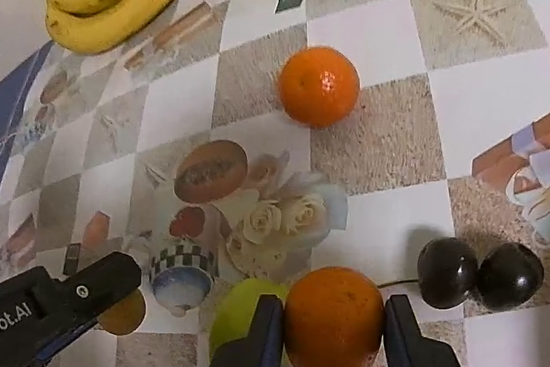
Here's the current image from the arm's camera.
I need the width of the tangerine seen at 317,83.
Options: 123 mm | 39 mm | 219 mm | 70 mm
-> 39 mm
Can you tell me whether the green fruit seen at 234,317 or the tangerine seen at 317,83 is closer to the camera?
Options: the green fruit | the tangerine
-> the green fruit
